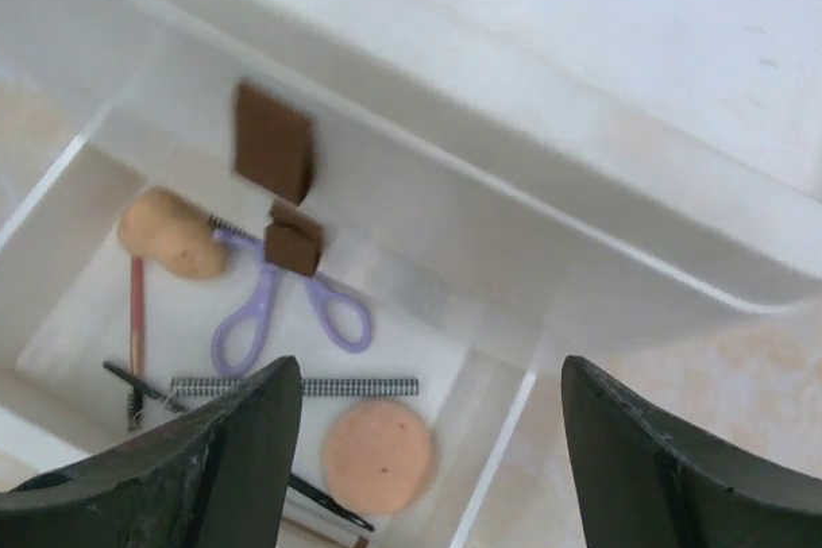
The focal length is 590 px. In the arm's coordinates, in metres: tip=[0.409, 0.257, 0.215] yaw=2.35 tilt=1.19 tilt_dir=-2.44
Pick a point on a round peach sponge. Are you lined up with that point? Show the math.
Round peach sponge: pixel (377, 455)
Spot straight below the gripper: (378, 423)
Offset right in the image: about -0.001 m
Offset up in the image: about -0.016 m
Image right, in the arm's axes = (cos(yaw), sin(yaw)) = (cos(2.35), sin(2.35)) = (-0.703, 0.711)
Image up, in the arm's axes = (-sin(yaw), cos(yaw)) = (-0.711, -0.703)
Move = offset right * image right + offset up * image up = -0.001 * (-0.703, 0.711) + (-0.016) * (-0.711, -0.703) = (0.012, 0.011) m
Goal = tip + move = (0.409, 0.257) + (0.012, 0.011) = (0.421, 0.268) m
Distance to move = sqrt(0.012^2 + 0.011^2) = 0.016 m
Lined up (within 0.02 m)? 0.016 < 0.02, so yes
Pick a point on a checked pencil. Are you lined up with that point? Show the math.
Checked pencil: pixel (320, 386)
Spot straight below the gripper: (378, 423)
Offset right in the image: about -0.032 m
Offset up in the image: about 0.020 m
Image right, in the arm's axes = (cos(yaw), sin(yaw)) = (cos(2.35), sin(2.35)) = (-0.703, 0.711)
Image up, in the arm's axes = (-sin(yaw), cos(yaw)) = (-0.711, -0.703)
Move = offset right * image right + offset up * image up = -0.032 * (-0.703, 0.711) + 0.020 * (-0.711, -0.703) = (0.008, -0.037) m
Goal = tip + move = (0.409, 0.257) + (0.008, -0.037) = (0.417, 0.220) m
Distance to move = sqrt(0.008^2 + (-0.037)^2) = 0.038 m
Lined up (within 0.02 m)? 0.038 >= 0.02, so no
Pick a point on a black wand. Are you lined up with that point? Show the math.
Black wand: pixel (131, 379)
Spot straight below the gripper: (378, 423)
Offset right in the image: about -0.128 m
Offset up in the image: about 0.020 m
Image right, in the arm's axes = (cos(yaw), sin(yaw)) = (cos(2.35), sin(2.35)) = (-0.703, 0.711)
Image up, in the arm's axes = (-sin(yaw), cos(yaw)) = (-0.711, -0.703)
Move = offset right * image right + offset up * image up = -0.128 * (-0.703, 0.711) + 0.020 * (-0.711, -0.703) = (0.076, -0.105) m
Goal = tip + move = (0.409, 0.257) + (0.076, -0.105) = (0.485, 0.152) m
Distance to move = sqrt(0.076^2 + (-0.105)^2) = 0.130 m
Lined up (within 0.02 m)? 0.130 >= 0.02, so no
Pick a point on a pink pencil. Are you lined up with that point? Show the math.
Pink pencil: pixel (137, 316)
Spot straight below the gripper: (378, 423)
Offset right in the image: about -0.131 m
Offset up in the image: about 0.055 m
Image right, in the arm's axes = (cos(yaw), sin(yaw)) = (cos(2.35), sin(2.35)) = (-0.703, 0.711)
Image up, in the arm's axes = (-sin(yaw), cos(yaw)) = (-0.711, -0.703)
Move = offset right * image right + offset up * image up = -0.131 * (-0.703, 0.711) + 0.055 * (-0.711, -0.703) = (0.053, -0.132) m
Goal = tip + move = (0.409, 0.257) + (0.053, -0.132) = (0.462, 0.125) m
Distance to move = sqrt(0.053^2 + (-0.132)^2) = 0.142 m
Lined up (within 0.02 m)? 0.142 >= 0.02, so no
